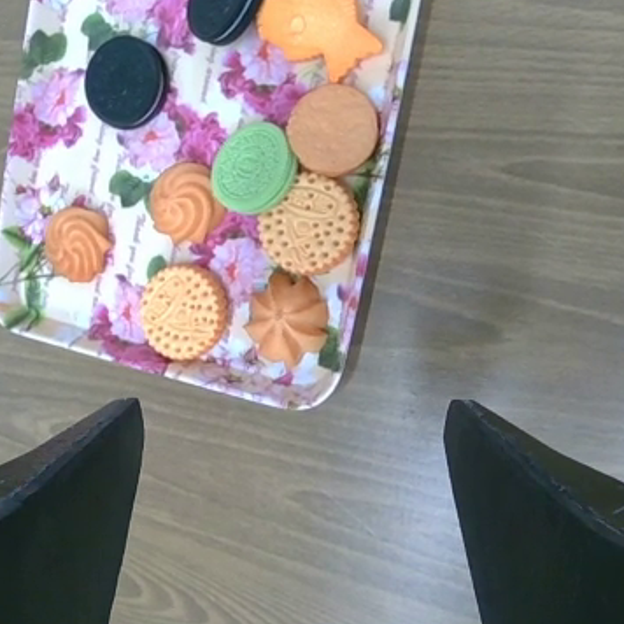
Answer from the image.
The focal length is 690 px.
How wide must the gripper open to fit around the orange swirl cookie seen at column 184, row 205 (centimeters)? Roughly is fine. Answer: about 3 centimeters
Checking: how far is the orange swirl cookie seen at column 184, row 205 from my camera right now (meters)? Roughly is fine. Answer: about 0.34 meters
